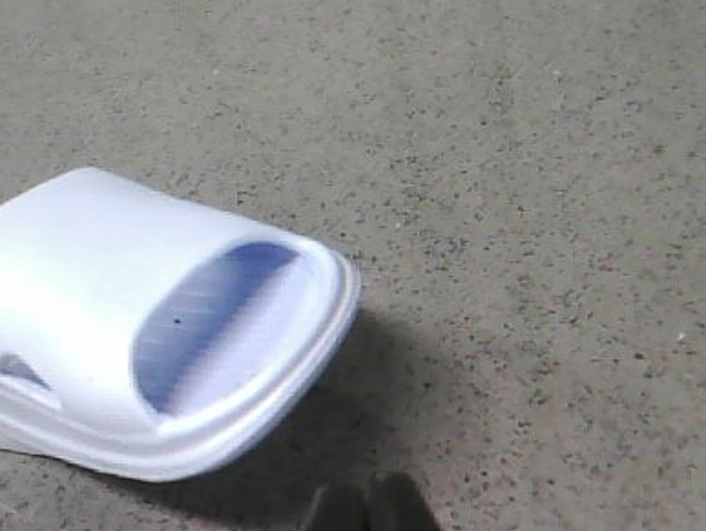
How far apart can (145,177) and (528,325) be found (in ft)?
0.747

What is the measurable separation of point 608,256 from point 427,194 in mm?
89

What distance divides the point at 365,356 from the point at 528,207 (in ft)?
0.321

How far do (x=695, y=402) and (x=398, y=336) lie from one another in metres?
0.108

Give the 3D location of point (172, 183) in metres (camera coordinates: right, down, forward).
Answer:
(-0.090, -0.041, 0.450)

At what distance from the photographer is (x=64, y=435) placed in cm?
26.2

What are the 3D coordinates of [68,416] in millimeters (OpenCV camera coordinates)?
(-82, 44, 257)

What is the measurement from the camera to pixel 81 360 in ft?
0.813

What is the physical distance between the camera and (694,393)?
285mm

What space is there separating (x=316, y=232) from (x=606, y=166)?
0.416 ft

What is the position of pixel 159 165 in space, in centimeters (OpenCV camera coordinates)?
(-10.0, -5.1, 46.6)

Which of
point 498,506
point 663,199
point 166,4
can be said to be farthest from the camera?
point 166,4

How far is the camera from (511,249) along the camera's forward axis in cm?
35.6

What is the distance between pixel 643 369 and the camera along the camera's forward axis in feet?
0.974

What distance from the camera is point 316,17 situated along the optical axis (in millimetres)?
541

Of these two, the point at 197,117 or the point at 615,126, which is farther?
the point at 197,117

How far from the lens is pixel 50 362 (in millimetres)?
253

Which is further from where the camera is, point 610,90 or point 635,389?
point 610,90

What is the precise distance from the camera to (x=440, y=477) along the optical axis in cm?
28.6

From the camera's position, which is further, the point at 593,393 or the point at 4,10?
the point at 4,10

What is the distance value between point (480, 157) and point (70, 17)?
36.1 cm

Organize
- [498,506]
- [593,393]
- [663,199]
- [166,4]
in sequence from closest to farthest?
[498,506] → [593,393] → [663,199] → [166,4]

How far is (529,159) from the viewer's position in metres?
0.394
